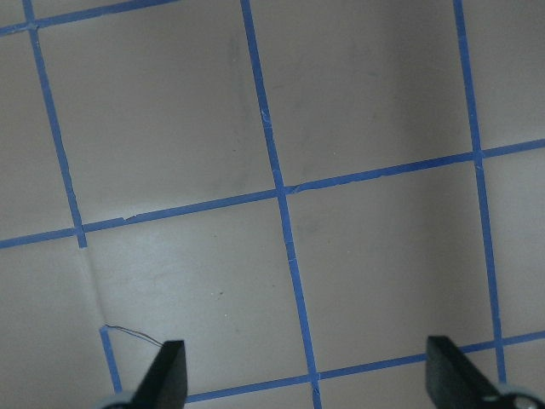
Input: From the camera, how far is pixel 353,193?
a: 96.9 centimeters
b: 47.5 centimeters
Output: b
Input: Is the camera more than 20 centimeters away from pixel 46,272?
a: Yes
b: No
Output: a
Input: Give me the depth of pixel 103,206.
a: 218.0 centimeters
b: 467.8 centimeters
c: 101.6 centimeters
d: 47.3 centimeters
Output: d
